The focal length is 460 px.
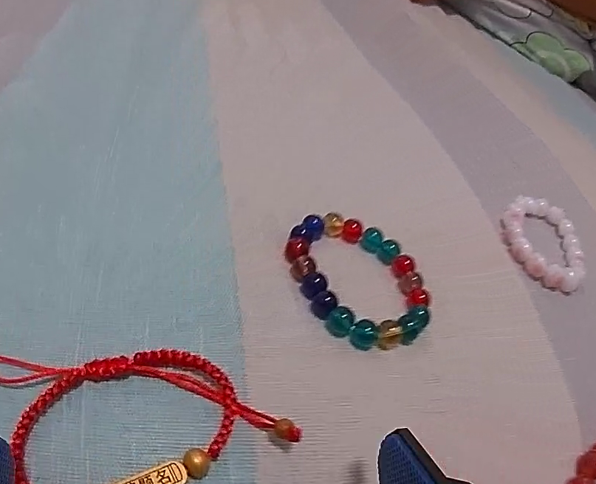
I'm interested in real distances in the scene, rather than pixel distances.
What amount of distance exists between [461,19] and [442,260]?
2.181 ft

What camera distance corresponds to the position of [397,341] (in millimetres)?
165

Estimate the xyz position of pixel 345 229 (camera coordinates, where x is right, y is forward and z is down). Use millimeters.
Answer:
(21, 202, -6)

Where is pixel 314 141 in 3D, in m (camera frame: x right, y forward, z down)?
(0.011, 0.260, -0.058)

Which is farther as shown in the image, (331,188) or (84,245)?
(331,188)

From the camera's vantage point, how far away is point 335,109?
0.981 feet

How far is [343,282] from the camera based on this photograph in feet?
0.605

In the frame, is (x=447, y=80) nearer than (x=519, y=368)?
No

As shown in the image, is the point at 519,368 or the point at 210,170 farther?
the point at 210,170

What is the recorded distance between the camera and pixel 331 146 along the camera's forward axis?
0.260 metres

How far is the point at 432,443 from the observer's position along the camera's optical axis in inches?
5.68

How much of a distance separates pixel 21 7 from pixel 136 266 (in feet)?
1.414

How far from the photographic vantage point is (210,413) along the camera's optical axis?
0.129 metres

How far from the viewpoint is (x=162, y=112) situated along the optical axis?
0.831ft

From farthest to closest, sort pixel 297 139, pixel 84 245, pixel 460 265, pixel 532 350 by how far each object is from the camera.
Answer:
pixel 297 139
pixel 460 265
pixel 532 350
pixel 84 245

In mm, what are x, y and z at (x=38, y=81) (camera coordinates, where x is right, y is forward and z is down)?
(-170, 265, -119)

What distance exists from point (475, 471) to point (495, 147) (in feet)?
0.846

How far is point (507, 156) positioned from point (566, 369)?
0.186 metres

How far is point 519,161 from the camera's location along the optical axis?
324 mm

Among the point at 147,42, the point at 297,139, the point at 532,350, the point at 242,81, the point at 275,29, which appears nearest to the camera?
the point at 532,350

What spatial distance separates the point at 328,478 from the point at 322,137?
19.2cm

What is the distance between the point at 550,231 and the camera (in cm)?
25.9

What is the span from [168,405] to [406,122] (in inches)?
10.11
